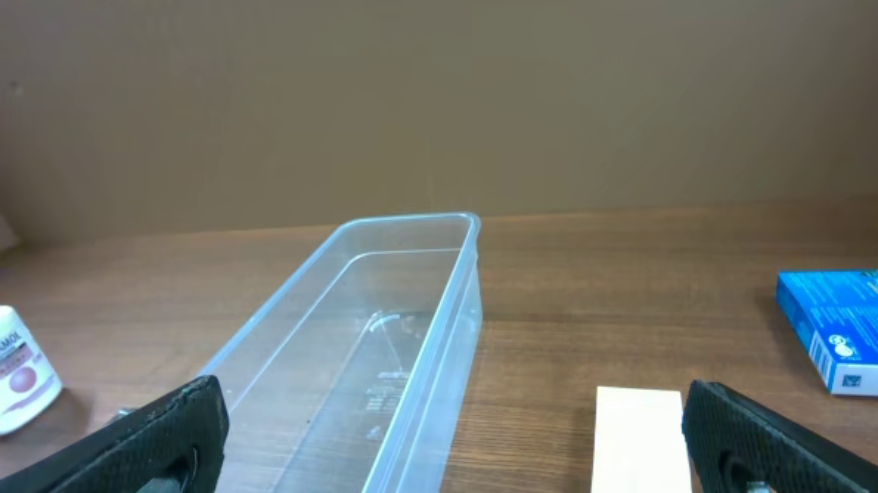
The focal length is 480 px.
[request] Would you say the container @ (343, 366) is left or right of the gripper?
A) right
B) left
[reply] B
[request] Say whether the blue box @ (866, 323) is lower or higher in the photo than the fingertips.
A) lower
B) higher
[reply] B
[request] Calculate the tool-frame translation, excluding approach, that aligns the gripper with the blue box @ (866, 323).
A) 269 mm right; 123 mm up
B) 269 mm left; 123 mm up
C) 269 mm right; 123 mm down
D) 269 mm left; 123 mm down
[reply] C
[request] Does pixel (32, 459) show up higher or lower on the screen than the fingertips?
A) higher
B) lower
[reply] B
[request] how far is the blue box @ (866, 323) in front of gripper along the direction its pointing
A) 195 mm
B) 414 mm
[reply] A
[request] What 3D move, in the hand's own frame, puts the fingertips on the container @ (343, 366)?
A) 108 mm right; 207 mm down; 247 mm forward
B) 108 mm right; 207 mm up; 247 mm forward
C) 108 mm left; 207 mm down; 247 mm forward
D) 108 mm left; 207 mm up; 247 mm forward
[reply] C
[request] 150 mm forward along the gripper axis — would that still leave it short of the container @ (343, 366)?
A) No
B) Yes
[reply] B
